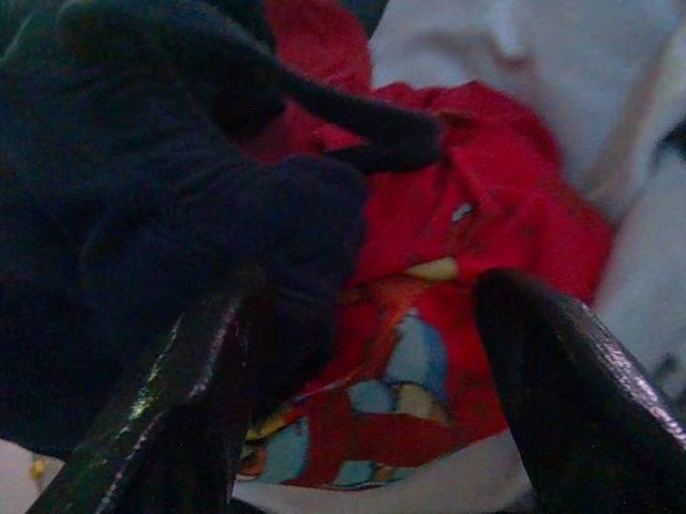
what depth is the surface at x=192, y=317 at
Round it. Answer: The distance between the lens and the surface at x=192, y=317 is 7 centimetres.
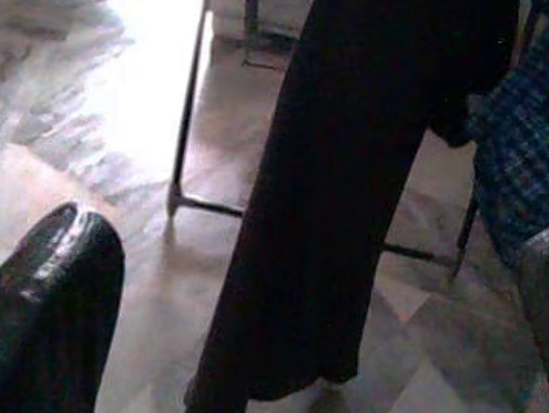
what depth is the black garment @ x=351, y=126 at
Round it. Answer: The distance between the lens and the black garment @ x=351, y=126 is 56 centimetres.
